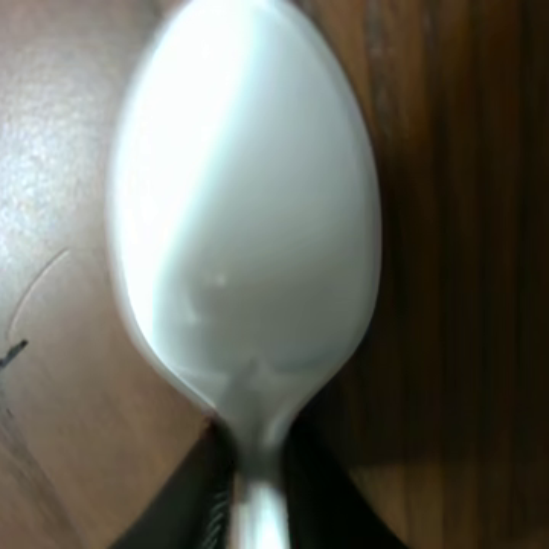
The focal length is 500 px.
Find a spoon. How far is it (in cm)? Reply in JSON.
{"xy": [244, 192], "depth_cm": 6.8}
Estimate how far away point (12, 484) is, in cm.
10.1
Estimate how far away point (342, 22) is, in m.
0.06
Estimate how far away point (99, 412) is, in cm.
9.1
